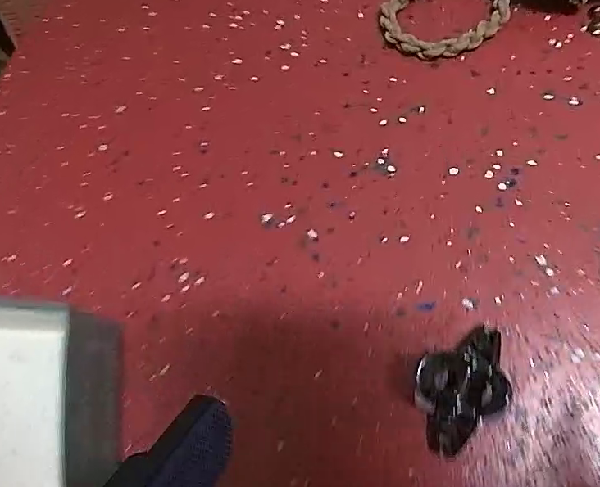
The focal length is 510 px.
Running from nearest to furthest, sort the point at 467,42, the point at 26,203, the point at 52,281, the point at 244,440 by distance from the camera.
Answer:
the point at 244,440 < the point at 467,42 < the point at 52,281 < the point at 26,203

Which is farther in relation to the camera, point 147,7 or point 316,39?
point 147,7

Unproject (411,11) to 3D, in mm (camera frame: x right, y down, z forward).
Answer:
(46, -107, 211)

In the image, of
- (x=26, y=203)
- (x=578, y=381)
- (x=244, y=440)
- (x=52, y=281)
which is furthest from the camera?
(x=26, y=203)

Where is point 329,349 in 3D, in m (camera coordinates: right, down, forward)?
(0.009, 0.036, 0.170)

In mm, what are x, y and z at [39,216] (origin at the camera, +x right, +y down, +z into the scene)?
(-134, -14, 233)

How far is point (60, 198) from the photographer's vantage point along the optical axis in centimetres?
23.2

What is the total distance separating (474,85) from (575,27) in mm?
60

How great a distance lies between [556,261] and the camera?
15.6cm

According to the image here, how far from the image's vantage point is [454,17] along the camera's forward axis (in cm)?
20.4

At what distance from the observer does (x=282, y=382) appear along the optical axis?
6.71 inches

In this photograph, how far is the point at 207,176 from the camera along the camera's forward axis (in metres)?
0.209

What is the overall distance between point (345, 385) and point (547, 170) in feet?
0.348

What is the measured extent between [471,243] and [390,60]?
0.294ft

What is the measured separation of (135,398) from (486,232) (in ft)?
0.480

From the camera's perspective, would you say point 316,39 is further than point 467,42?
Yes

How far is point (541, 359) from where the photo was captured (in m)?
0.147

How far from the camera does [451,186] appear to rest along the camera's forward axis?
0.579 ft

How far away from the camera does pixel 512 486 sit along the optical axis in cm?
13.6

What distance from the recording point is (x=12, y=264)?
229mm

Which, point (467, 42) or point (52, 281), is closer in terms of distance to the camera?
point (467, 42)

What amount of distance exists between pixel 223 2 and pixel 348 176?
13.3 centimetres

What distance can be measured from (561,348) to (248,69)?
0.177 m
